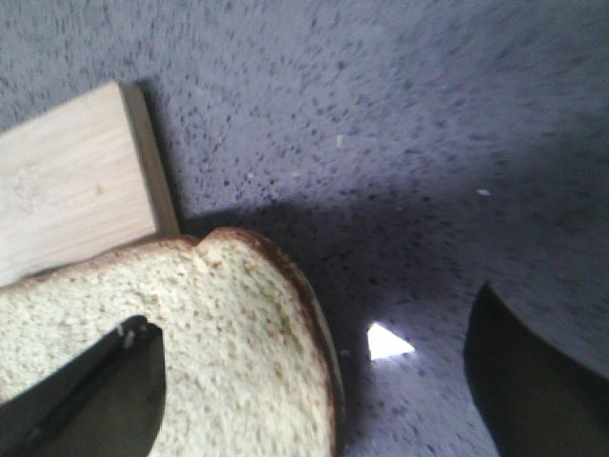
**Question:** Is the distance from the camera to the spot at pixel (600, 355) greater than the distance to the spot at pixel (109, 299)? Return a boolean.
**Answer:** false

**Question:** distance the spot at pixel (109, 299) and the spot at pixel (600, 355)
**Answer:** 0.170 m

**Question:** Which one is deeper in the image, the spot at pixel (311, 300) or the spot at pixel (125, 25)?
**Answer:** the spot at pixel (125, 25)

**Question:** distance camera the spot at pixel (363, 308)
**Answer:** 0.178 m

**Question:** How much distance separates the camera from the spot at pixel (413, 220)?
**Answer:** 0.172 m

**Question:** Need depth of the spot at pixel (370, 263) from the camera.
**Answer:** 0.177 m

